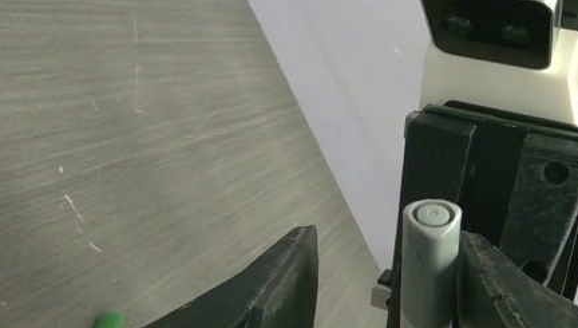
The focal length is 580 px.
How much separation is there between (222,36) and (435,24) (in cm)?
45.1

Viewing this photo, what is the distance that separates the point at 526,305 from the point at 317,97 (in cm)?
64.0

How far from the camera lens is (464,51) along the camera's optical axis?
0.19 meters

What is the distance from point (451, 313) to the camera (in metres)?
0.13

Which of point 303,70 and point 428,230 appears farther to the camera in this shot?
point 303,70

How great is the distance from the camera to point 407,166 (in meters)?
0.19

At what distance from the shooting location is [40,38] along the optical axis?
15.93 inches

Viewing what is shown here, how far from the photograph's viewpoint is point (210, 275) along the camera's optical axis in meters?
0.44

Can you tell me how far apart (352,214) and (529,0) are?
56.1cm

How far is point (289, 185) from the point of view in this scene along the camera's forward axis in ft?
1.97

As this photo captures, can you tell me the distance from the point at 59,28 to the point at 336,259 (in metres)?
0.34

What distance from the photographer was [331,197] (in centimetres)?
67.6

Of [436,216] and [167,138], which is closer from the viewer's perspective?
[436,216]

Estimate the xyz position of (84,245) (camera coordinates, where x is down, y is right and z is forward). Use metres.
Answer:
(0.048, -0.116, 0.362)

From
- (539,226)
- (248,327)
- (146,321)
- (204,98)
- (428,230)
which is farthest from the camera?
(204,98)

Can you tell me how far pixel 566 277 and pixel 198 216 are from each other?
31.6 cm

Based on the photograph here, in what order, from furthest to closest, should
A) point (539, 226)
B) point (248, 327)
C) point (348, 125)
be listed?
point (348, 125) → point (539, 226) → point (248, 327)

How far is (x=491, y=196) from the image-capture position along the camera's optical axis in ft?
0.61

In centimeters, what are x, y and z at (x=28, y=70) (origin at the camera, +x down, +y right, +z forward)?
(-5.7, -15.5, 38.5)

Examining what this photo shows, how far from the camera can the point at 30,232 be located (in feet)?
1.11

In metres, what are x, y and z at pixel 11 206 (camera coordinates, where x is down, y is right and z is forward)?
(0.023, -0.144, 0.335)

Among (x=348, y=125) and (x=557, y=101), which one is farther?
(x=348, y=125)

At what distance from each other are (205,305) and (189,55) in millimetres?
472
